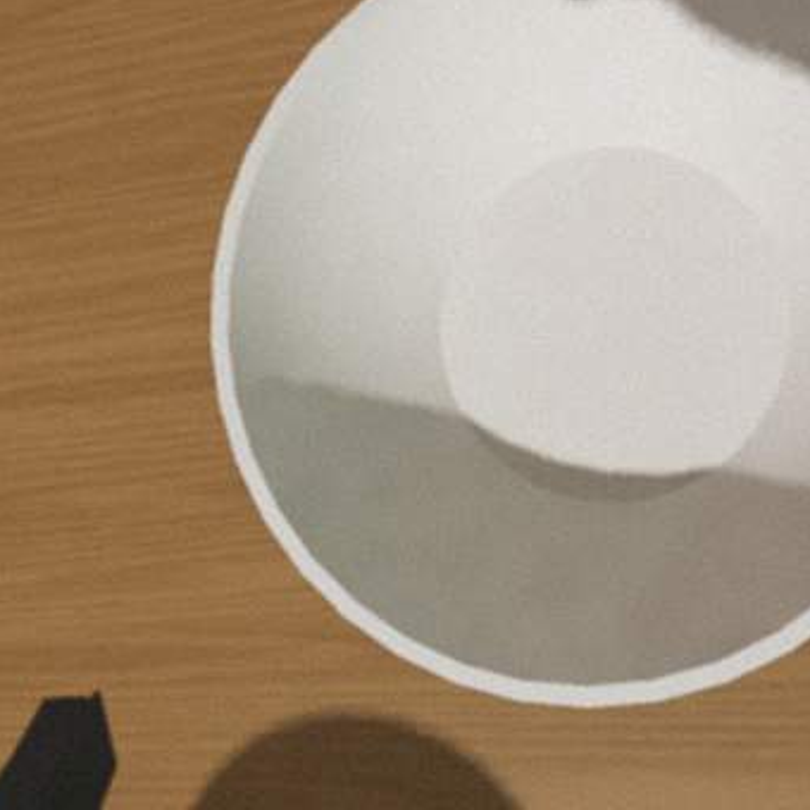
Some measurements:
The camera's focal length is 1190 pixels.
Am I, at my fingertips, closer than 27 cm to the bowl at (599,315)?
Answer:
Yep
